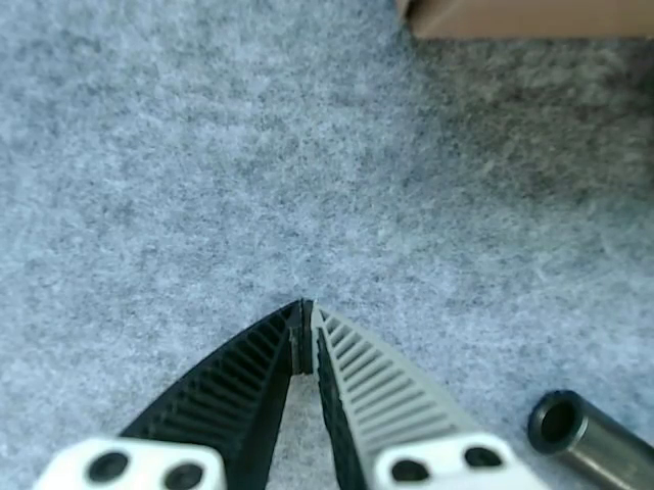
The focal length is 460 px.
How far is the spot at pixel 639,118 from me, looking through this camera, in centimeters?
9.5 cm

Depth to the spot at pixel 538,286, please. Report lengths in centimeters.
10.6 cm

Estimate the real-world distance between the spot at pixel 639,118 and the spot at pixel 281,390. Report lengths in centimeters.
9.4 cm

Camera distance of the spot at pixel 287,304, in centimeters?
10.7 cm

How far is the spot at pixel 585,361 located from the spot at pixel 287,304, in centimeters?
7.3 cm

What's the distance from my viewpoint to the spot at pixel 75,157, in centimeters?
10.0 cm

Between the spot at pixel 75,157 and the spot at pixel 538,286, what's the distance, in centimeters?
10.6 cm

What's the depth of the spot at pixel 364,243 in this frame, in centimeters?
10.4 cm

